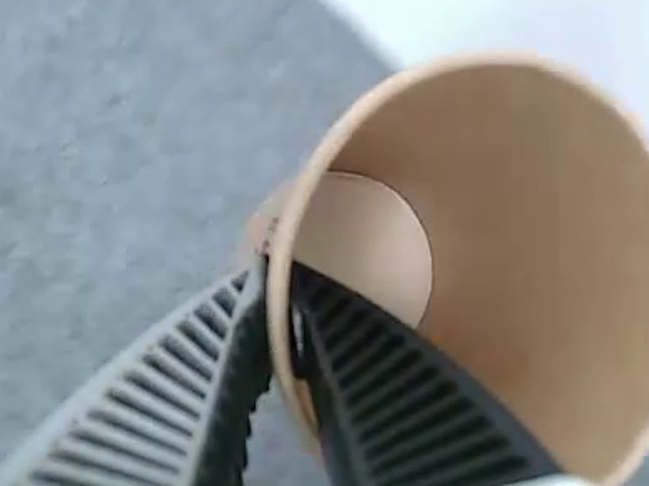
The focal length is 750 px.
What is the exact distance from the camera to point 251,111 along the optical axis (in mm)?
381

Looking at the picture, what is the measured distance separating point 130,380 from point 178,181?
0.860 ft

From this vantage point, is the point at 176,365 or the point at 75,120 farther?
the point at 75,120

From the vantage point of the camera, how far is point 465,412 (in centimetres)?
9.4

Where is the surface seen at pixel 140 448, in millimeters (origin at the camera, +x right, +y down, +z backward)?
(-21, 24, -89)

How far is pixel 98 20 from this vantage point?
0.359m

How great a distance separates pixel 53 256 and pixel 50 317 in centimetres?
2.6

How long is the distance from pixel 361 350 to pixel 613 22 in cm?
30.7

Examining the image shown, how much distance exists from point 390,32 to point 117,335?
8.93 inches

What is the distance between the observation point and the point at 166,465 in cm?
8.7

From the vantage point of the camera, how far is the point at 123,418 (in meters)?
0.093

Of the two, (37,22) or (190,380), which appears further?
(37,22)

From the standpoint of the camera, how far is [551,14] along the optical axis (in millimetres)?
368

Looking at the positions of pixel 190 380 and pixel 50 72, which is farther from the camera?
pixel 50 72

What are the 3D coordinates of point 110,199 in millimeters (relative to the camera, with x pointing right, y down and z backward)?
(-96, -20, -339)

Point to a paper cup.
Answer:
[535, 259]

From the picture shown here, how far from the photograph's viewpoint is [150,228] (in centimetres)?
34.3

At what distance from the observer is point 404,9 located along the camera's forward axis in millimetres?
409
